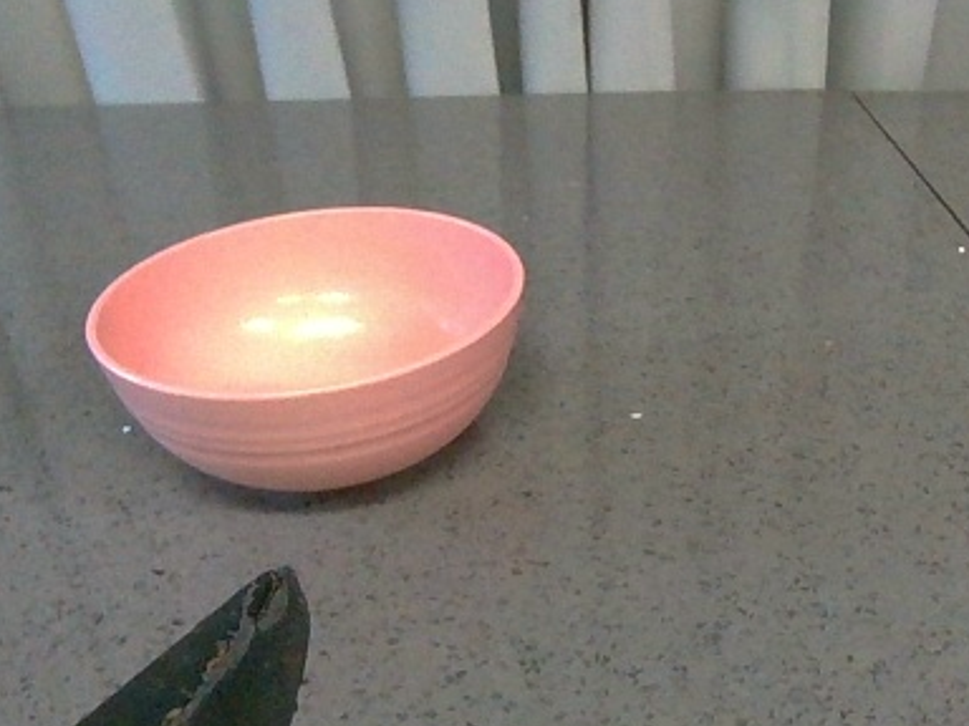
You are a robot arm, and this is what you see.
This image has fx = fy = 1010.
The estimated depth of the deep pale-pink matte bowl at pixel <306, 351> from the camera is 39.3 cm.
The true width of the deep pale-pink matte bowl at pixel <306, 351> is 11.8 cm.
